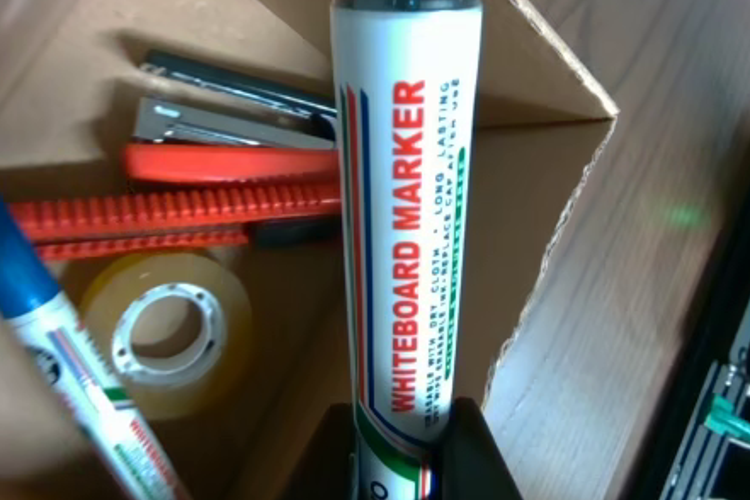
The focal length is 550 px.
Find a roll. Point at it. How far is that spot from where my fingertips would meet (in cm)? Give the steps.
Where the fingertips would meet: at (382, 433), depth ≈ 9.5 cm
Roll: at (167, 312), depth ≈ 19.3 cm
Ahead = object depth - fingertip depth = 19.3 - 9.5 = 9.8 cm
Right of the fingertips ≈ -7.6 cm
Down from the fingertips ≈ -0.8 cm
Total distance = √(ahead² + right² + down²) = √(9.8² + (-7.6)² + (-0.8)²) = 12.4 cm
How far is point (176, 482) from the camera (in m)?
0.17
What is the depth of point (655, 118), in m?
0.33
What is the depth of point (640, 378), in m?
0.35
